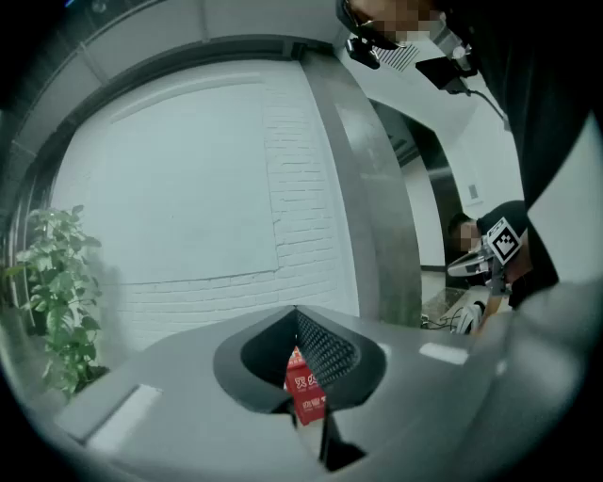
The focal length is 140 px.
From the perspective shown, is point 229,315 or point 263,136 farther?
point 263,136

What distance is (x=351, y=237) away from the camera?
82.3 centimetres

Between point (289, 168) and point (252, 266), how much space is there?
1.883 feet

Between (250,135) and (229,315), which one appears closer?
(229,315)

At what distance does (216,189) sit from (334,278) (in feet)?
2.578

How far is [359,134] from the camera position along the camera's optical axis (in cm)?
70.7

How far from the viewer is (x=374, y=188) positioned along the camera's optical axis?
69.6 cm

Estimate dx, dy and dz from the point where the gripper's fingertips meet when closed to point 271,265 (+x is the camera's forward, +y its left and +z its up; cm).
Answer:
(57.0, 14.9, -7.0)

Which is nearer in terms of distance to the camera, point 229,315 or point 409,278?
point 229,315

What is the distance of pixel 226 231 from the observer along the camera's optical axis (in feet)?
2.102

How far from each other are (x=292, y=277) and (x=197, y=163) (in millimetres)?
812

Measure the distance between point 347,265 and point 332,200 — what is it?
1.260 ft

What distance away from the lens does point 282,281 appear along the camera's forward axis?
2.241 ft

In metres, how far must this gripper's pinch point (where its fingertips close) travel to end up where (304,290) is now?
0.630

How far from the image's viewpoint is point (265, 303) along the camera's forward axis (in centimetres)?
64.7

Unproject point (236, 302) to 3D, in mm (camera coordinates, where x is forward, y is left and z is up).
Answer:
(612, 308, -300)

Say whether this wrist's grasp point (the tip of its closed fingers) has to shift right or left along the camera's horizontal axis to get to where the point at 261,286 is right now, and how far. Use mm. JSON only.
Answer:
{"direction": "left", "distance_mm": 197}

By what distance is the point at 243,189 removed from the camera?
0.684m

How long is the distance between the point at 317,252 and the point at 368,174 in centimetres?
51.2

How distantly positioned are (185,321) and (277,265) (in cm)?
55.3

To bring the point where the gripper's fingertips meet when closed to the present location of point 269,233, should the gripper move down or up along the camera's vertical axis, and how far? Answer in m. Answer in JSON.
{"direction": "up", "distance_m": 0.083}

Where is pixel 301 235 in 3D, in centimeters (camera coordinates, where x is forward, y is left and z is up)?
(73.6, -0.6, 2.1)

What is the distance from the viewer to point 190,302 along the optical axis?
0.552 m

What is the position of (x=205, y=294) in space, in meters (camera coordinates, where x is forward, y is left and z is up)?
(0.580, 0.451, -0.259)

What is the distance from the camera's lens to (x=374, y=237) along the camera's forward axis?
0.667m
